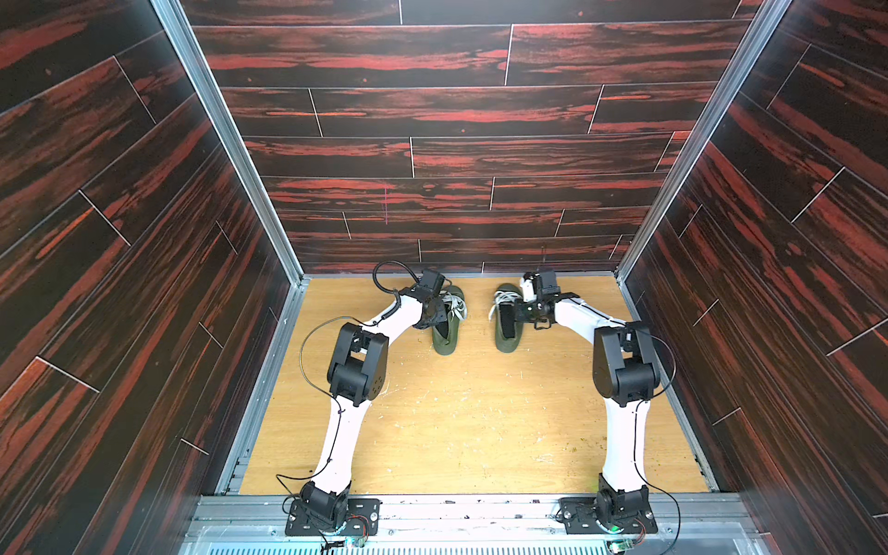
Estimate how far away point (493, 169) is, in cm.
92.7
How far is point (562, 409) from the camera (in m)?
0.915
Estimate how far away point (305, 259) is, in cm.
121.1
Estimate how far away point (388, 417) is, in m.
0.902
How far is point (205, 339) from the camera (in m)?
0.799
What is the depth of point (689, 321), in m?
0.920
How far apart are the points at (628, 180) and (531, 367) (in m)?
0.600
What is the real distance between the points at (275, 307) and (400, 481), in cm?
69.3
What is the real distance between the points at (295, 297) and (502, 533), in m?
0.967
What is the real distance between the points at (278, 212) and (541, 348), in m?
0.918
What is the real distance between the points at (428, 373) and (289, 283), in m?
0.652
